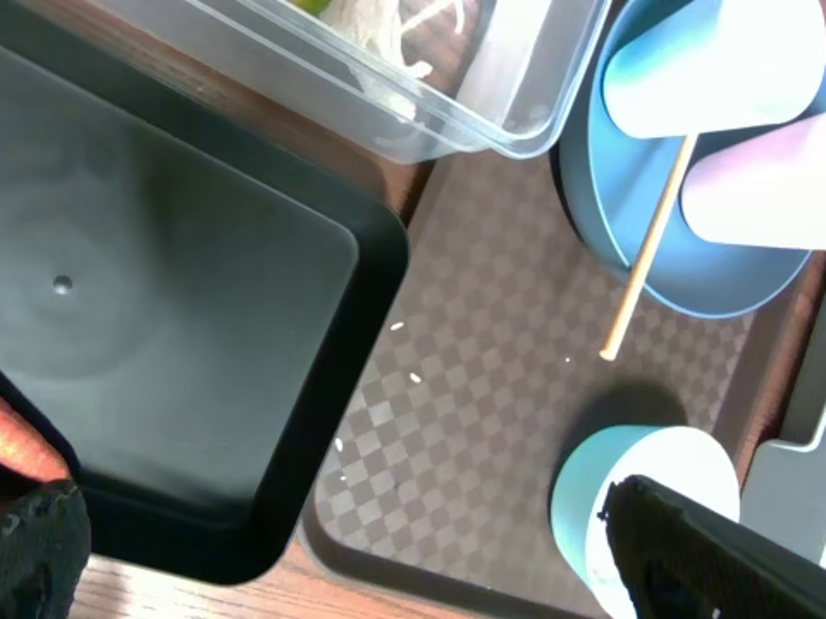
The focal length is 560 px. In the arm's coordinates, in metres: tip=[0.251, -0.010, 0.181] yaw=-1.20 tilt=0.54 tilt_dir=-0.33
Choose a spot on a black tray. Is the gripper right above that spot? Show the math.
Black tray: pixel (141, 265)
Going straight down, the gripper lands at: (200, 358)
Error right in the picture ≈ -0.027 m
Error up in the picture ≈ 0.044 m
Picture right, in the arm's axes = (cos(yaw), sin(yaw)) = (cos(-1.20), sin(-1.20)) = (0.362, -0.932)
Picture up, in the arm's axes = (-sin(yaw), cos(yaw)) = (0.932, 0.362)
Move = error right × picture right + error up × picture up = -0.027 × (0.362, -0.932) + 0.044 × (0.932, 0.362) = (0.031, 0.041) m
New position = tip + move = (0.251, -0.010) + (0.031, 0.041) = (0.282, 0.031) m
Length of the move = √(0.031² + 0.041²) = 0.051 m
Lined up (within 0.02 m)? 0.051 ≥ 0.02, so no
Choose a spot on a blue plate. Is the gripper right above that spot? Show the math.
Blue plate: pixel (715, 281)
Going straight down, the gripper lands at: (200, 358)
Error right in the picture ≈ 0.313 m
Error up in the picture ≈ 0.041 m
Picture right, in the arm's axes = (cos(yaw), sin(yaw)) = (cos(-1.20), sin(-1.20)) = (0.362, -0.932)
Picture up, in the arm's axes = (-sin(yaw), cos(yaw)) = (0.932, 0.362)
Move = error right × picture right + error up × picture up = 0.313 × (0.362, -0.932) + 0.041 × (0.932, 0.362) = (0.152, -0.277) m
New position = tip + move = (0.251, -0.010) + (0.152, -0.277) = (0.403, -0.287) m
Length of the move = √(0.152² + (-0.277)²) = 0.316 m
Lined up (within 0.02 m)? 0.316 ≥ 0.02, so no
